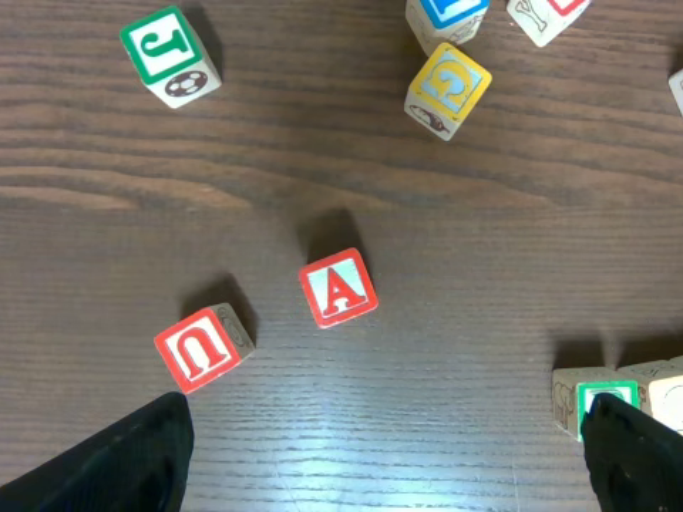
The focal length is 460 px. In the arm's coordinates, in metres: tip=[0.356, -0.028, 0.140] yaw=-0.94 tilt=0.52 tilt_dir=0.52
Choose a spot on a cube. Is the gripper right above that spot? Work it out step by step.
Cube: pixel (340, 286)
Spot straight below the gripper: (364, 337)
Gap right in the picture ≈ -0.012 m
Gap up in the picture ≈ 0.026 m
Picture right, in the arm's axes = (cos(yaw), sin(yaw)) = (cos(-0.94), sin(-0.94)) = (0.590, -0.808)
Picture up, in the arm's axes = (-sin(yaw), cos(yaw)) = (0.808, 0.590)
Move = gap right × picture right + gap up × picture up = -0.012 × (0.590, -0.808) + 0.026 × (0.808, 0.590) = (0.014, 0.025) m
New position = tip + move = (0.356, -0.028) + (0.014, 0.025) = (0.370, -0.003) m
Distance to move = √(0.014² + 0.025²) = 0.029 m
Lined up (within 0.02 m)? 0.029 ≥ 0.02, so no
